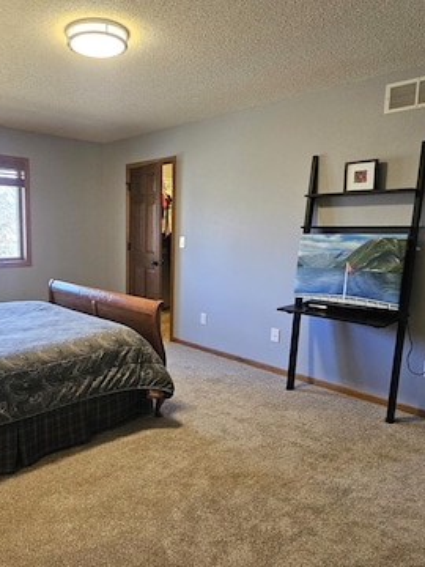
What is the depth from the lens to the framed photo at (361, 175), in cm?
308.8
